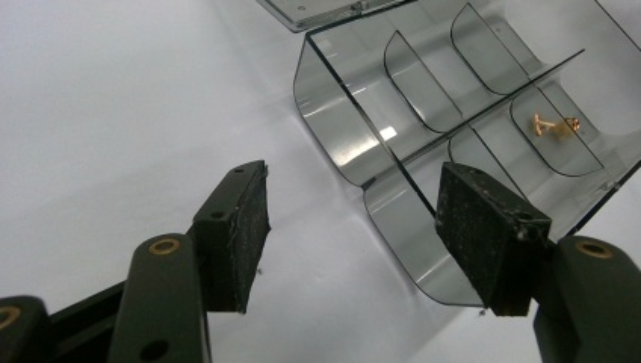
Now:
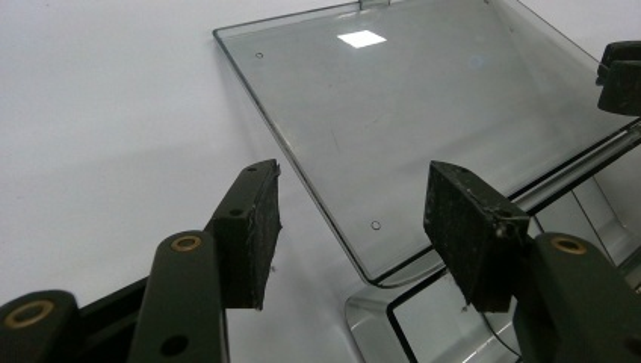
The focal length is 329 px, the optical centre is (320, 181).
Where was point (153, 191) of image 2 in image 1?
[139, 27]
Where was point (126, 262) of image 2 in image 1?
[123, 71]
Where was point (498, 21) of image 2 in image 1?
out of view
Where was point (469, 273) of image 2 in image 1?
on the gripper
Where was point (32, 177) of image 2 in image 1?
[47, 16]
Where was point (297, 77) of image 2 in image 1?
out of view
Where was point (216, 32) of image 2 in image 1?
out of view
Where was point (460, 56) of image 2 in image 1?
out of view
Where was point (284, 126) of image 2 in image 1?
out of view
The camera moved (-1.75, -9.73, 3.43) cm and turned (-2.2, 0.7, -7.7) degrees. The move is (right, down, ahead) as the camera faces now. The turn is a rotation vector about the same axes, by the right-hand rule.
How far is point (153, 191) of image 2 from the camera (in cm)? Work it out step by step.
In image 1: (139, 27)
Lens distortion: small
With the camera's turn undone = (139, 27) rotated by (2.2, -0.7, 7.7) degrees = (154, -14)
Parallax in y = -14 - 191 = -205 px
Pixels from centre = -14 - 181 = -195 px
Depth = (focal length * move down - pixels from centre * move ahead) / parallax = (329 * (-9.73) - (-195) * 3.43) / (-205) = (-3201.17 - (-668.85)) / (-205) = -2532.32 / (-205) = 12.4 cm
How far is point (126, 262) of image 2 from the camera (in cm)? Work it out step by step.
In image 1: (123, 71)
Lens distortion: small
With the camera's turn undone = (123, 71) rotated by (2.2, -0.7, 7.7) degrees = (132, 30)
Parallax in y = 30 - 262 = -232 px
Pixels from centre = 30 - 181 = -151 px
Depth = (focal length * move down - pixels from centre * move ahead) / parallax = (329 * (-9.73) - (-151) * 3.43) / (-232) = (-3201.17 - (-517.93)) / (-232) = -2683.24 / (-232) = 11.6 cm
